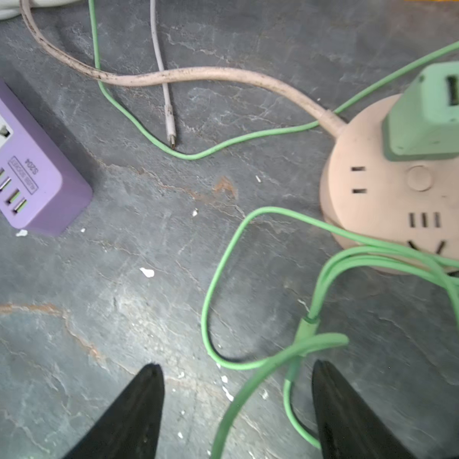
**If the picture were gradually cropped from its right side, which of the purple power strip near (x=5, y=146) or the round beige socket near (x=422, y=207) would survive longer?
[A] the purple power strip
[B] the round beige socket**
A

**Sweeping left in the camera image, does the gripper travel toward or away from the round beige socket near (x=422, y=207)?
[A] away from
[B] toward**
A

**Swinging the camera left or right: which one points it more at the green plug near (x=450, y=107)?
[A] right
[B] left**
A

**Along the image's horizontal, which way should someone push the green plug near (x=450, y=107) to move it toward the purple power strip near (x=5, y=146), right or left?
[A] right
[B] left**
B

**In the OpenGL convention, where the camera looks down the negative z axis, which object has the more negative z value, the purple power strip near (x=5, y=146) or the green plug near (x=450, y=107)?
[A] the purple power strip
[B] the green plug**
A

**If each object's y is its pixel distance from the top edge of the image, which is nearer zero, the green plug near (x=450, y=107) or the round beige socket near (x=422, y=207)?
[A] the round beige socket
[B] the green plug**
B

